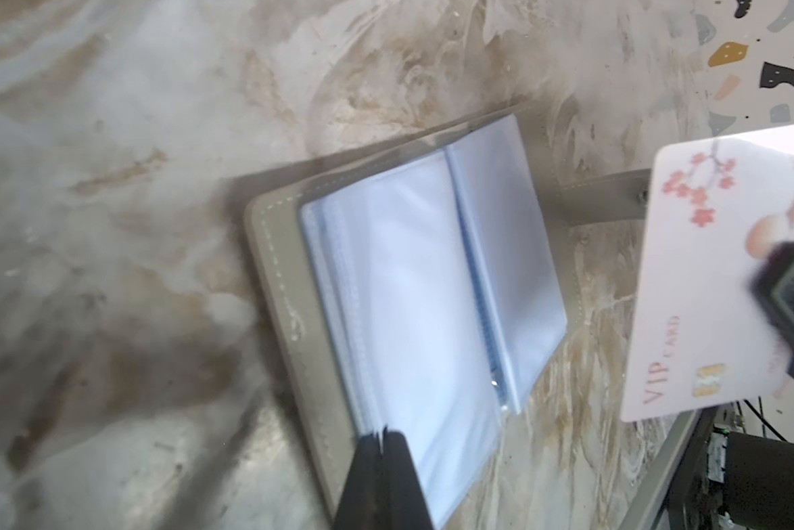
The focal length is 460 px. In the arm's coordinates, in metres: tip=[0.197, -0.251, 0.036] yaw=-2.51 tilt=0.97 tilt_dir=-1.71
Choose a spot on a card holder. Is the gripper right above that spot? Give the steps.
Card holder: at (414, 297)
Where the gripper would land: (311, 443)
Gap right in the image ≈ 0.031 m
Gap up in the image ≈ 0.031 m
Image right, in the arm's axes = (cos(yaw), sin(yaw)) = (cos(-2.51), sin(-2.51)) = (-0.807, -0.590)
Image up, in the arm's axes = (-sin(yaw), cos(yaw)) = (0.590, -0.807)
Move = gap right × image right + gap up × image up = 0.031 × (-0.807, -0.590) + 0.031 × (0.590, -0.807) = (-0.007, -0.043) m
Target = tip + move = (0.197, -0.251) + (-0.007, -0.043) = (0.190, -0.294) m
Distance to move = √((-0.007)² + (-0.043)²) = 0.044 m
Lined up (within 0.02 m)? 0.044 ≥ 0.02, so no
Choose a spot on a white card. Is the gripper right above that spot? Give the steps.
White card: at (724, 270)
Where the gripper would land: (311, 443)
Gap right in the image ≈ 0.086 m
Gap up in the image ≈ 0.038 m
Image right, in the arm's axes = (cos(yaw), sin(yaw)) = (cos(-2.51), sin(-2.51)) = (-0.807, -0.590)
Image up, in the arm's axes = (-sin(yaw), cos(yaw)) = (0.590, -0.807)
Move = gap right × image right + gap up × image up = 0.086 × (-0.807, -0.590) + 0.038 × (0.590, -0.807) = (-0.047, -0.081) m
Target = tip + move = (0.197, -0.251) + (-0.047, -0.081) = (0.150, -0.332) m
Distance to move = √((-0.047)² + (-0.081)²) = 0.094 m
Lined up (within 0.02 m)? 0.094 ≥ 0.02, so no
